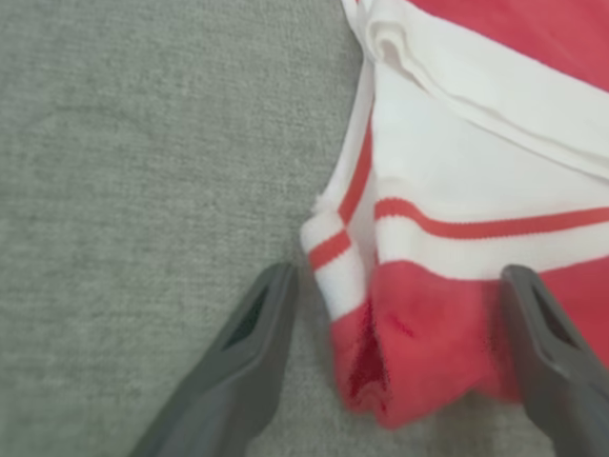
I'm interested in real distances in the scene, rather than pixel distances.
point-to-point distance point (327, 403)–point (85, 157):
6.5 centimeters
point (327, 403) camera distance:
9.1 centimeters
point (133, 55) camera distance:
12.1 centimeters
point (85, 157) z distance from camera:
10.4 centimeters
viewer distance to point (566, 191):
12.6 centimeters
